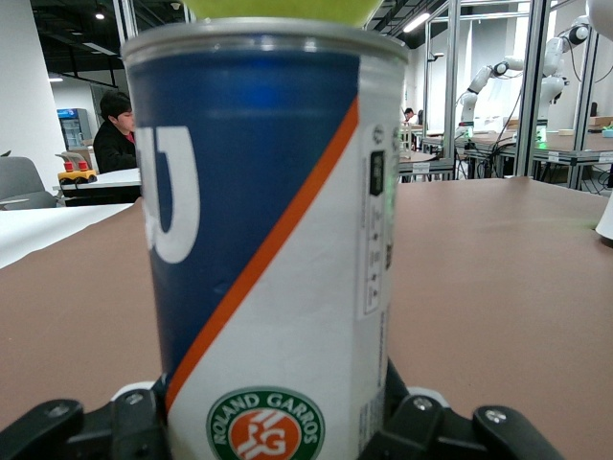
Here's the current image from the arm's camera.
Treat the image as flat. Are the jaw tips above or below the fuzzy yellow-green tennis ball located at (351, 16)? below
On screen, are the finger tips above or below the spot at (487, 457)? above
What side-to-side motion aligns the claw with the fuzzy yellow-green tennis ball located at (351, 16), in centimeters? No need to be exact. 2 right
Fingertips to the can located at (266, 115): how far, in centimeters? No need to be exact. 13
